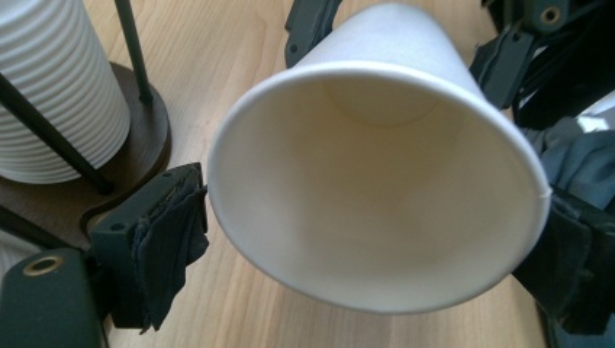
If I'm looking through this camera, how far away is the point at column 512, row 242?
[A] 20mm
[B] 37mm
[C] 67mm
C
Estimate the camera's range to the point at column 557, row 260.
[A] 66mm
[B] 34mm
A
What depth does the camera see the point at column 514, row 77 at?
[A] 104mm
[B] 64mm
A
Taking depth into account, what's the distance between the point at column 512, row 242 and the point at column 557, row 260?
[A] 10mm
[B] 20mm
A
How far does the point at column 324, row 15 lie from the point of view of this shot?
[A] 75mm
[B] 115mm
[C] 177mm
B
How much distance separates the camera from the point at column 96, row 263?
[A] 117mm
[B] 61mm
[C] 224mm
B
